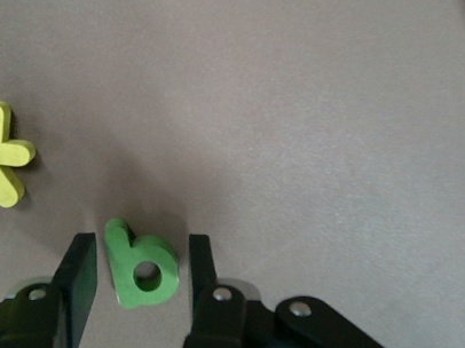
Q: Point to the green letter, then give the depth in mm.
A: (139, 266), 164 mm
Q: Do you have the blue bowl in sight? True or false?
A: False
